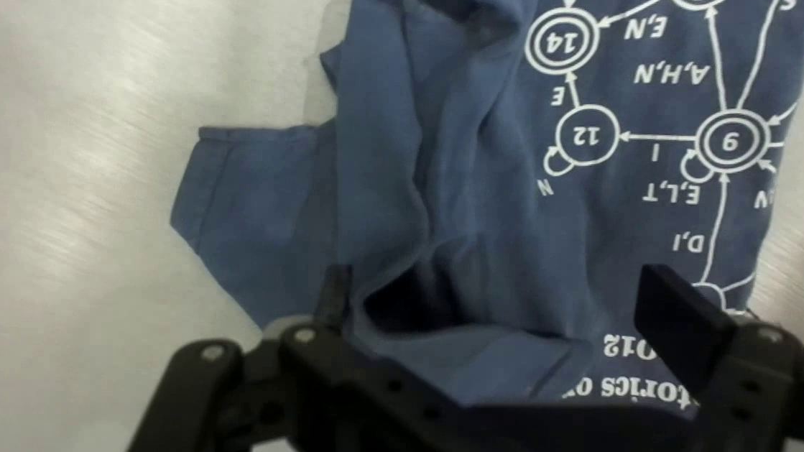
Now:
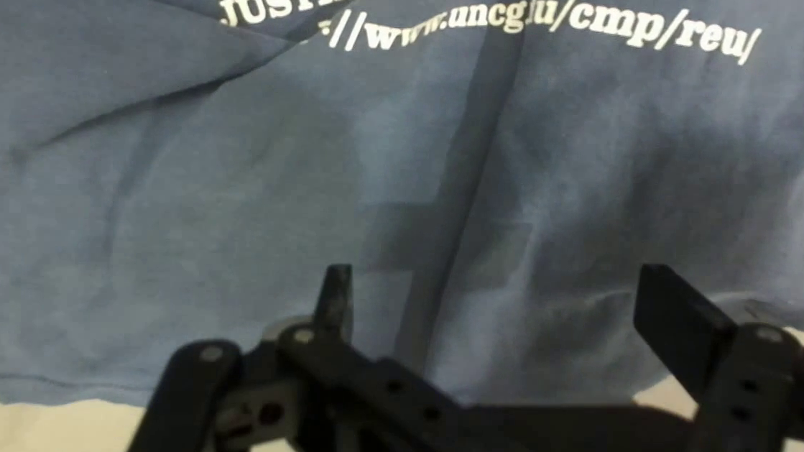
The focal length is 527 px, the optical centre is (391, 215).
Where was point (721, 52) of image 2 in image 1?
out of view
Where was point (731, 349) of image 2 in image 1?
on the gripper
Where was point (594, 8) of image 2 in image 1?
out of view
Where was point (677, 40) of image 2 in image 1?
out of view
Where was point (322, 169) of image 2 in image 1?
hidden
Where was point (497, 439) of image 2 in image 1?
on the gripper
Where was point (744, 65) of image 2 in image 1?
out of view
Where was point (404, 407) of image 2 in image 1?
on the gripper
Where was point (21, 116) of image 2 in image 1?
hidden
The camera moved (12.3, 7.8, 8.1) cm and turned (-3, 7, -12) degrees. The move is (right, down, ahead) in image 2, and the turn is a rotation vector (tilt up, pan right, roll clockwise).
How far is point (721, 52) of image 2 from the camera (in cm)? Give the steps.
In image 1: out of view, so can't triangulate
Depth by eye ~ 17.0 cm
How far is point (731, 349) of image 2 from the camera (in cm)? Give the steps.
In image 1: it moves with the camera, so can't triangulate
Depth by eye ~ 10.8 cm
